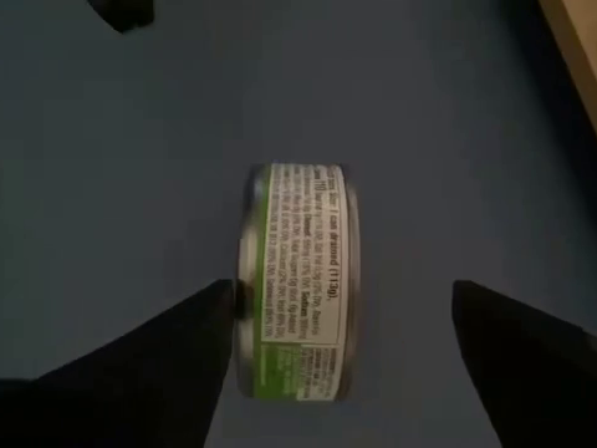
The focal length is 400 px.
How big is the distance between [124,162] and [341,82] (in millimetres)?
117

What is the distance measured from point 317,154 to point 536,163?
0.116 m

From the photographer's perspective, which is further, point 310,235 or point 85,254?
point 85,254

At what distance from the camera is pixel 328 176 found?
0.423 feet

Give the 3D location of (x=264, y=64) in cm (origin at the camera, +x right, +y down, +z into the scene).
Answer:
(-1.8, -8.3, 21.3)

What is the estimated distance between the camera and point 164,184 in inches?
7.83

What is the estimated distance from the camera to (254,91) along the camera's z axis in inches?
8.27

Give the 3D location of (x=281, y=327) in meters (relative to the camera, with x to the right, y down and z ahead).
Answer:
(-0.004, 0.028, 0.110)

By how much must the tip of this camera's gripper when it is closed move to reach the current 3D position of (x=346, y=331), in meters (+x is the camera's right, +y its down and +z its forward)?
(0.001, 0.010, 0.002)

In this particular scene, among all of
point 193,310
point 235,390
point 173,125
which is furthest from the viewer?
point 173,125

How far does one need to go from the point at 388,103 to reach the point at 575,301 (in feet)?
0.450

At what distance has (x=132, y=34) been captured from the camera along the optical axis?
0.695 feet

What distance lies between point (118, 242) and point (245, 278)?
107mm

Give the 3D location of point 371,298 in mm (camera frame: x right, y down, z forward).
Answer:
(35, 35, 195)

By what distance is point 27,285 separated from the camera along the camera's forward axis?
0.614 ft

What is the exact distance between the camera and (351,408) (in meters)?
0.185

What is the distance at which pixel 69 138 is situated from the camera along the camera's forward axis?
200 millimetres

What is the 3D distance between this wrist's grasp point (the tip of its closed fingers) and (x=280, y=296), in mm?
17

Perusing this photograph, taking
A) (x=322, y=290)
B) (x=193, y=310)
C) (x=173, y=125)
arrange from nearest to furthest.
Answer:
(x=193, y=310)
(x=322, y=290)
(x=173, y=125)

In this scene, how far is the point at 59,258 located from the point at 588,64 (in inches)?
10.01

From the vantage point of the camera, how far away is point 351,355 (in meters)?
0.115

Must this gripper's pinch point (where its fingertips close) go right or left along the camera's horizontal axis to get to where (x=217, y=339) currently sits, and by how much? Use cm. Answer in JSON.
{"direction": "left", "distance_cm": 3.0}

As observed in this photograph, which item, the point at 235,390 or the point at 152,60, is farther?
the point at 152,60

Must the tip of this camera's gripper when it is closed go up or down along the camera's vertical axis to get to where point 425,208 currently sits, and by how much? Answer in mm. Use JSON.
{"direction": "up", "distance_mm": 27}

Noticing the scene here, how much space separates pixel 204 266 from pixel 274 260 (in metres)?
0.090

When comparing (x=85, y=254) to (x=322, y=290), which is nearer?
(x=322, y=290)

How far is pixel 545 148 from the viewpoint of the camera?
0.703ft
